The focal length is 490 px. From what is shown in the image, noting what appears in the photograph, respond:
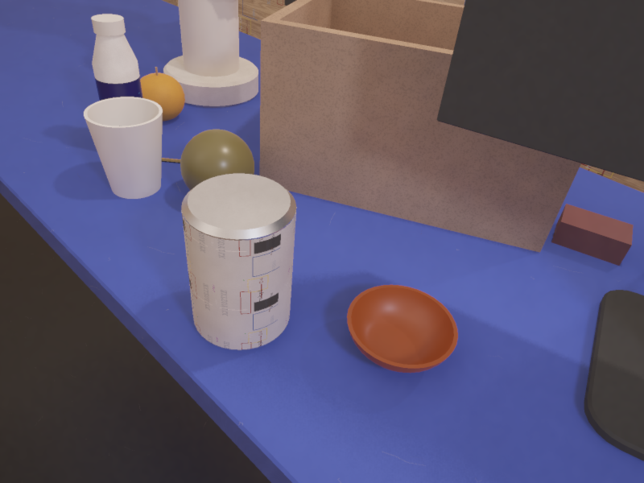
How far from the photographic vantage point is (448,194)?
1.577ft

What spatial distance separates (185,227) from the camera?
310mm

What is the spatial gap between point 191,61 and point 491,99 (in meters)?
0.484

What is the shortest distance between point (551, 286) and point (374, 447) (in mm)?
240

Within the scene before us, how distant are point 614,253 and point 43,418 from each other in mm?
1260

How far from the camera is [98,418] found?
1198 mm

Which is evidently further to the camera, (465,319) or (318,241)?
(318,241)

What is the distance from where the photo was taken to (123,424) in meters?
1.190

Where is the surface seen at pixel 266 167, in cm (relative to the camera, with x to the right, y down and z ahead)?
(-5.9, -7.9, 52.8)

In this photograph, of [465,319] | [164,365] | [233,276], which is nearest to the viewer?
[233,276]

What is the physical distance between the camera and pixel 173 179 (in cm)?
53.6

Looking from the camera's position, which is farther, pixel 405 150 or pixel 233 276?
pixel 405 150

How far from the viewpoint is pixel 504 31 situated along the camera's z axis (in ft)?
0.997

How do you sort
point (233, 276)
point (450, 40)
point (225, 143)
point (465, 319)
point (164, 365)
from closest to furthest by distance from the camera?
1. point (233, 276)
2. point (164, 365)
3. point (465, 319)
4. point (225, 143)
5. point (450, 40)

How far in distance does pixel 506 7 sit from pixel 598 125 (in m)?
0.092

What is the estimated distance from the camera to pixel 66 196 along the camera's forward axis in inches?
19.41

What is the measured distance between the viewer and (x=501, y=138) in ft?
1.108

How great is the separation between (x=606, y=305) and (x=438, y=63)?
250 mm

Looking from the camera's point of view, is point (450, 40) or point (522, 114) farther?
point (450, 40)

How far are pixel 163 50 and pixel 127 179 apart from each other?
477 mm

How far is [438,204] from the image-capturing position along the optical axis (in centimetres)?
49.1

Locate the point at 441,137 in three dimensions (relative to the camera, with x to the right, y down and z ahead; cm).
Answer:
(10.9, -9.5, 45.0)

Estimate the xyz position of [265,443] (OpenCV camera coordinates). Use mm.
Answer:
(-35, 126, 305)
